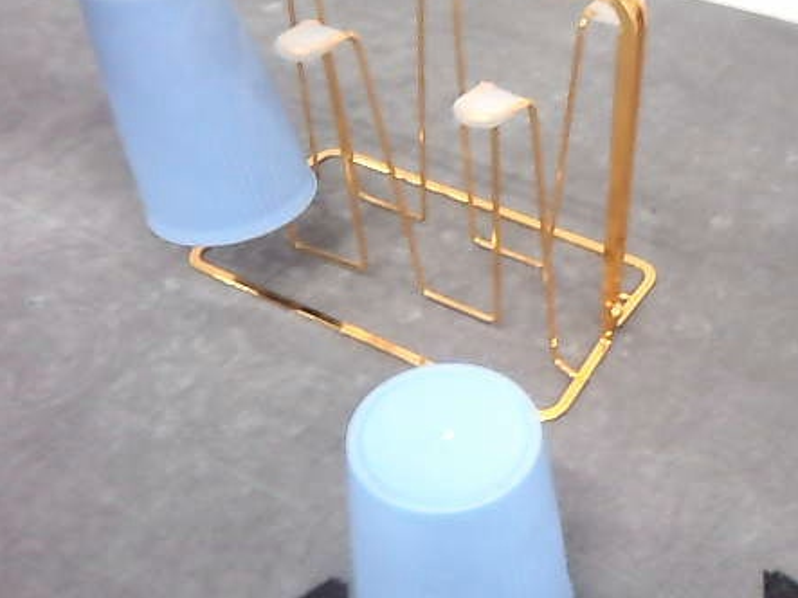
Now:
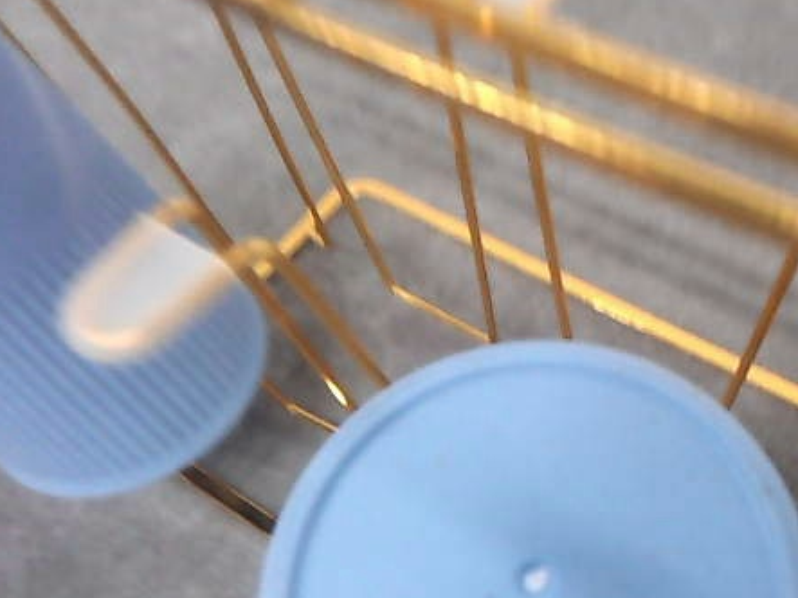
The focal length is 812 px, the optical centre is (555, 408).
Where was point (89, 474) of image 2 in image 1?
[199, 226]
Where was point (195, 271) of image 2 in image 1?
[329, 38]
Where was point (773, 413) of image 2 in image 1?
[585, 254]
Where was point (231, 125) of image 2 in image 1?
hidden
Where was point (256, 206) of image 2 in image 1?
hidden
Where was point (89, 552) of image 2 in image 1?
[164, 315]
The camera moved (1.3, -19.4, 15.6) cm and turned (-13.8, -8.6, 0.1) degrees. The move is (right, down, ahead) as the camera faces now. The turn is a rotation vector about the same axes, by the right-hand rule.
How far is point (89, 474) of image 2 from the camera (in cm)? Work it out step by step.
Match in image 1: (199, 226)
Lens distortion: small
With the camera's turn undone = (199, 226) rotated by (13.8, 8.6, -0.1) degrees = (313, 21)
Disparity in y = 21 - 474 = -453 px
Pixels from centre = 21 - 408 = -387 px
Depth = (focal length * move down - pixels from centre * move ahead) / disparity = (812 * (-19.4) - (-387) * 15.6) / (-453) = (-15752.8 - (-6037.2)) / (-453) = -9715.6 / (-453) = 21.4 cm
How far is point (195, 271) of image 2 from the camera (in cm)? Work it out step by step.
Match in image 1: (329, 38)
Lens distortion: small
With the camera's turn undone = (329, 38) rotated by (13.8, 8.6, -0.1) degrees = (431, -215)
Disparity in y = -215 - 271 = -486 px
Pixels from centre = -215 - 408 = -623 px
Depth = (focal length * move down - pixels from centre * move ahead) / disparity = (812 * (-19.4) - (-623) * 15.6) / (-486) = (-15752.8 - (-9718.8)) / (-486) = -6034 / (-486) = 12.4 cm
